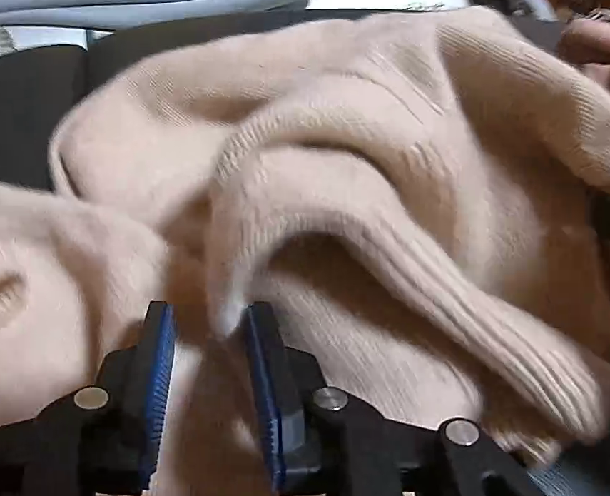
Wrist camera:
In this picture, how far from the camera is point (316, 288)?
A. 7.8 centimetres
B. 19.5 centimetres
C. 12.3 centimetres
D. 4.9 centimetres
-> C
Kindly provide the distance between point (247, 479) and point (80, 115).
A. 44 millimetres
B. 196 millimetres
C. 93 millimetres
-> B
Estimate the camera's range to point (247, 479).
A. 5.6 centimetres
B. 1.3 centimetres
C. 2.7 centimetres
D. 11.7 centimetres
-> D
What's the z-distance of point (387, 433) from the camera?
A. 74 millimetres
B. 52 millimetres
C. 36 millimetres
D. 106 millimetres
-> A
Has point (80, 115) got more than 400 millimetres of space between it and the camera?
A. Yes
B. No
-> B
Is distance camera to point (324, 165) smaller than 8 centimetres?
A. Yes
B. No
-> B
